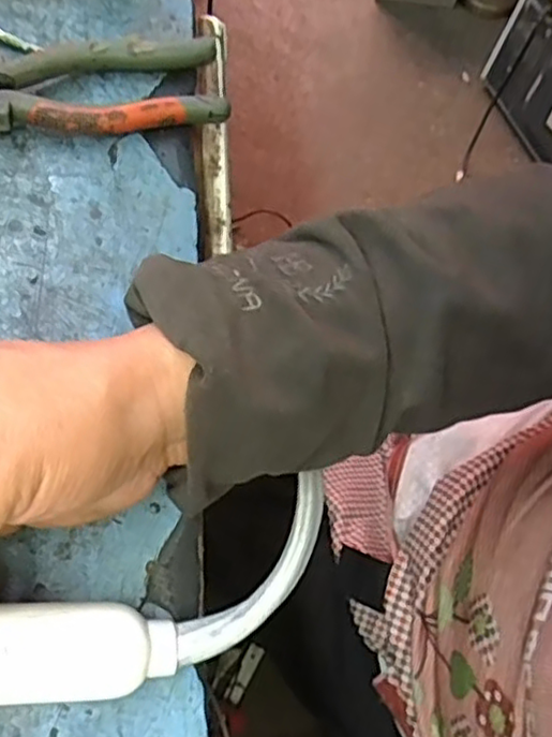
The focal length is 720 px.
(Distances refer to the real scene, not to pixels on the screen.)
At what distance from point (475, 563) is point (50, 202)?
0.943 feet

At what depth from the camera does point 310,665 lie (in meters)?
0.575

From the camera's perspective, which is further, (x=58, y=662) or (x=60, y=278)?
(x=60, y=278)

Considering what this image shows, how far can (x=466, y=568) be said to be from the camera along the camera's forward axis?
403 millimetres

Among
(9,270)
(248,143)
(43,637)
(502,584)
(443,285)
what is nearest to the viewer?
(43,637)

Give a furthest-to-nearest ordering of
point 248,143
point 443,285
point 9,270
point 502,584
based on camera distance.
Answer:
1. point 248,143
2. point 502,584
3. point 9,270
4. point 443,285

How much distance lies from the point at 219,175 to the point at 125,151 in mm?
62

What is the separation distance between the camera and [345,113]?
4.794 ft

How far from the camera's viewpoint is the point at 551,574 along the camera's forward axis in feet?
1.095

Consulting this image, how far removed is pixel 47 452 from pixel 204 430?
6.1 centimetres

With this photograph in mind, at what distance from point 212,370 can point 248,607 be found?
0.331 ft

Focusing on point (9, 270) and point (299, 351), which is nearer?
point (299, 351)

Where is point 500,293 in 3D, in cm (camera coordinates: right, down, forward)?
(8.7, -3.1, 30.2)

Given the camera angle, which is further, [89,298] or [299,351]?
[89,298]

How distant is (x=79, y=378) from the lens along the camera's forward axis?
23.7cm

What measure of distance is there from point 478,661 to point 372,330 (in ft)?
0.610

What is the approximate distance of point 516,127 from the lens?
146.3 cm

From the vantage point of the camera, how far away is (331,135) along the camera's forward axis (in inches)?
56.69

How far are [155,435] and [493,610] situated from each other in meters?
0.204

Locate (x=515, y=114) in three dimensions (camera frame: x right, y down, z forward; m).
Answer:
(0.448, -0.490, 1.445)

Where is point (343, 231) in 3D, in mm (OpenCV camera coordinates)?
(26, -57, 301)

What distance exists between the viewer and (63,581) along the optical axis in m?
0.289

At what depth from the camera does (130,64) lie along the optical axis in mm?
382
